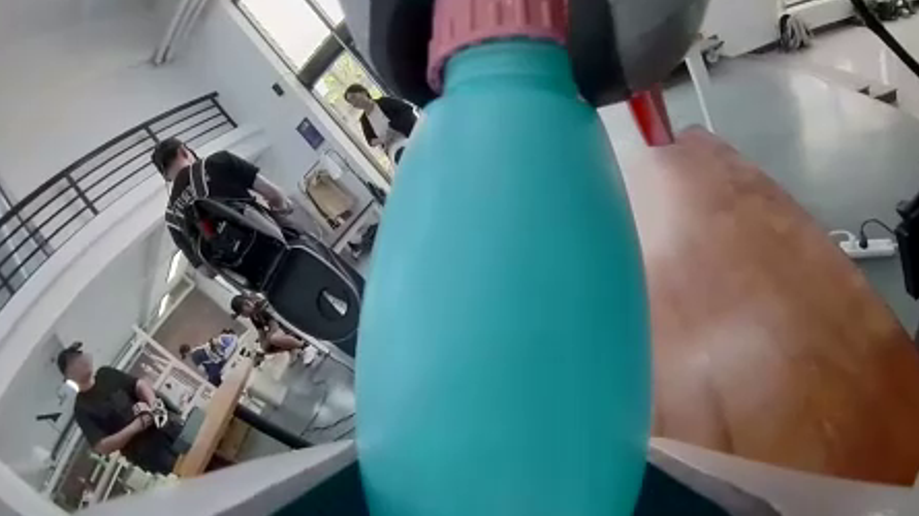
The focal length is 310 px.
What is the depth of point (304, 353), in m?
2.848
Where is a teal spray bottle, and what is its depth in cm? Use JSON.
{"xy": [504, 320], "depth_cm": 6.8}
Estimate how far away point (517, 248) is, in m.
0.068
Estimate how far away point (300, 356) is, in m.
3.027
